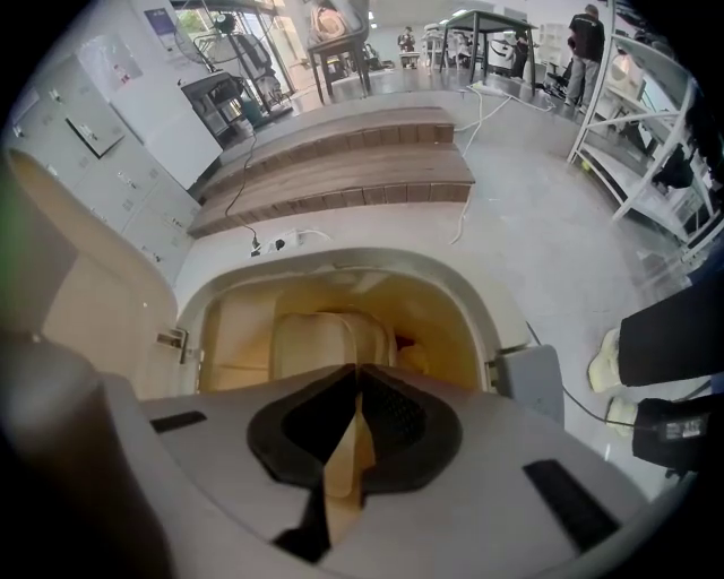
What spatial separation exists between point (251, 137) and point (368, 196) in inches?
45.49

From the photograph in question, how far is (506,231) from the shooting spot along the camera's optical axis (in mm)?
499

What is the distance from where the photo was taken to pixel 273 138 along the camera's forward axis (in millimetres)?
932

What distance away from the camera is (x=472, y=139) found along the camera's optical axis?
757mm

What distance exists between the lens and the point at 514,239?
479mm

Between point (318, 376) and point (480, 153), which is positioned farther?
point (480, 153)

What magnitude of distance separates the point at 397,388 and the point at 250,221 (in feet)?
3.49

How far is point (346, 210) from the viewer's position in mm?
697

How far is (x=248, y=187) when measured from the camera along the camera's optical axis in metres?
0.87

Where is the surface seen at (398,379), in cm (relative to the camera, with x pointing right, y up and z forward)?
(1.7, -4.6, 7.3)

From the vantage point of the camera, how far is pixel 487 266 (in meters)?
0.47

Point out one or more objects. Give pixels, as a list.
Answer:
- yellowish bin [481, 311]
- beige box-like container [311, 339]

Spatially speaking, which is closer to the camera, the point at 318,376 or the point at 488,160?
the point at 318,376

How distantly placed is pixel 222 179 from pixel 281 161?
53.6cm

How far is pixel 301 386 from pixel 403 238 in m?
0.58

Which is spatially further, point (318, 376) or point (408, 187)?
point (408, 187)

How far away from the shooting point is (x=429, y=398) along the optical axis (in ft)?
0.18

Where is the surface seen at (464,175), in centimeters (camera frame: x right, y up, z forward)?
(38.3, 39.4, 51.9)
